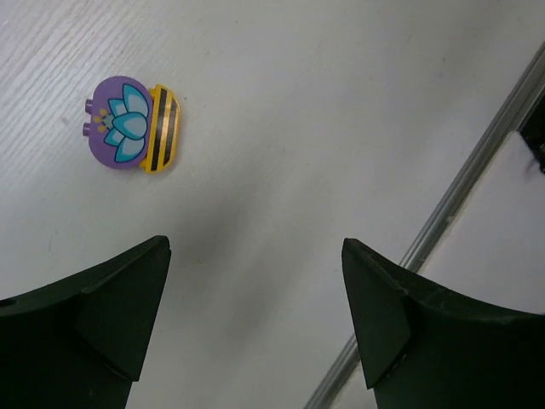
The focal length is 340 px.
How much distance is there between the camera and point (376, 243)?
370mm

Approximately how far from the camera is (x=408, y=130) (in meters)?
0.358

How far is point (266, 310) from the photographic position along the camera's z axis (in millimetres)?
335

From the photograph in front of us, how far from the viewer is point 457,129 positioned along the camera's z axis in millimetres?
383

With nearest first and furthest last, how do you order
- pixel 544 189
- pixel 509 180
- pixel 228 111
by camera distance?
pixel 228 111, pixel 509 180, pixel 544 189

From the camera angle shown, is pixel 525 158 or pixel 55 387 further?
pixel 525 158

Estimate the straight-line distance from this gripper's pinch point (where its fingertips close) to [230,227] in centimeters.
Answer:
15.8

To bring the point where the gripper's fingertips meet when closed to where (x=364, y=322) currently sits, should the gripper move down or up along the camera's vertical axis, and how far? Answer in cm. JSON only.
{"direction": "down", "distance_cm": 2.4}

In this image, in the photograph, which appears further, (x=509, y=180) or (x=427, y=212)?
(x=509, y=180)

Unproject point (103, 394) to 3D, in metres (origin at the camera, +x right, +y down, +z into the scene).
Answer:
(-0.046, 0.052, 0.093)

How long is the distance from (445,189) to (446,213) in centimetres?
3.0

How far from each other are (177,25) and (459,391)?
0.284 meters

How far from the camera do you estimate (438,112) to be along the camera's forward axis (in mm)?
368

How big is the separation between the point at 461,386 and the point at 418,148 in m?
0.346

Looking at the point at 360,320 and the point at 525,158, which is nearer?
the point at 360,320

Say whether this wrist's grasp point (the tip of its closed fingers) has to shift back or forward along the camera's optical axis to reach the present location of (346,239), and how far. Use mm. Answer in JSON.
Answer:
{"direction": "forward", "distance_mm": 20}

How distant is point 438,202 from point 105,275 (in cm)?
38.7

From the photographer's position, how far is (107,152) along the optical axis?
0.230 metres

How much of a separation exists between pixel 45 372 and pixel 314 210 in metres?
0.283

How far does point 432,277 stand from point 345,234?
0.143 meters

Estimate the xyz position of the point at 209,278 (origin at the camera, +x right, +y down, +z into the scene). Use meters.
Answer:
(-0.052, 0.064, 0.306)

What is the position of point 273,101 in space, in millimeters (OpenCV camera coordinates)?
(7, -94, 298)

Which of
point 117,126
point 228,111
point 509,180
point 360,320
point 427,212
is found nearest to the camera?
point 360,320

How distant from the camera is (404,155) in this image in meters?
0.361

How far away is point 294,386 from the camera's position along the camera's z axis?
0.365 m

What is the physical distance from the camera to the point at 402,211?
37.5cm

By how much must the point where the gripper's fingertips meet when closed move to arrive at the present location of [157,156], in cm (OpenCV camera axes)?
(-7.3, -5.4, 9.3)
